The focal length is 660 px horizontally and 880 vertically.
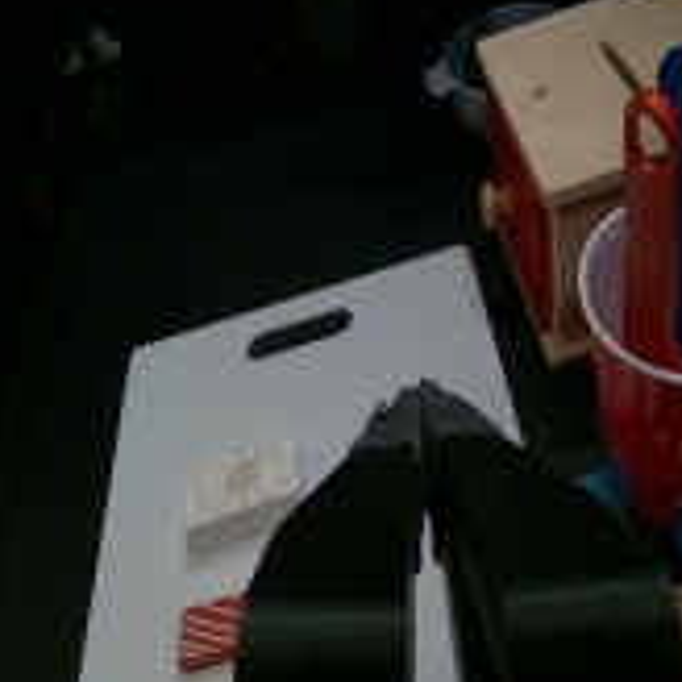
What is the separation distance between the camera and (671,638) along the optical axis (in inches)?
2.70

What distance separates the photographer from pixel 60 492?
0.486 m

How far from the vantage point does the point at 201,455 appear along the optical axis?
0.464m

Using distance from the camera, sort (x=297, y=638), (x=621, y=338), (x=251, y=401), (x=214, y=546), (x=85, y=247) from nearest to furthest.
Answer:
(x=297, y=638), (x=621, y=338), (x=214, y=546), (x=251, y=401), (x=85, y=247)

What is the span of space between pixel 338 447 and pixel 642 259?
0.228 meters

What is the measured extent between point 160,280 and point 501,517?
1.860 feet

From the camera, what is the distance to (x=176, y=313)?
1.900ft

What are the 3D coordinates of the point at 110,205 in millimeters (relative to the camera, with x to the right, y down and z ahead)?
(-253, -111, 736)

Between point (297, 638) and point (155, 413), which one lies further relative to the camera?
point (155, 413)

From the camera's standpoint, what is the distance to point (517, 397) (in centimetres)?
42.0

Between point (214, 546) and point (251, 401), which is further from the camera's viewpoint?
point (251, 401)

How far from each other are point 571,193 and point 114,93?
70.2 cm

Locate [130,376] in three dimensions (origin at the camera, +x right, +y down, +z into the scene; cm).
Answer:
(-17.0, 2.2, 54.2)

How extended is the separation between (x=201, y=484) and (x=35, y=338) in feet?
0.923

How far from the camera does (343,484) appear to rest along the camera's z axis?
0.325 feet

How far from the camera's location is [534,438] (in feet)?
1.307

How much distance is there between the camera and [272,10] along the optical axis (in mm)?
783

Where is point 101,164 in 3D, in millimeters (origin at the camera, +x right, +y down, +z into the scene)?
(-290, -161, 814)

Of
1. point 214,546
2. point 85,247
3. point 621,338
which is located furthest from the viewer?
point 85,247

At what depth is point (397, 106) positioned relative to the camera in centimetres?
70.0

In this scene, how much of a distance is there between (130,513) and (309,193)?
0.293 m

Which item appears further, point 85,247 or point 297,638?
point 85,247

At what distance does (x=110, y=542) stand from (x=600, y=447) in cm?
31.8
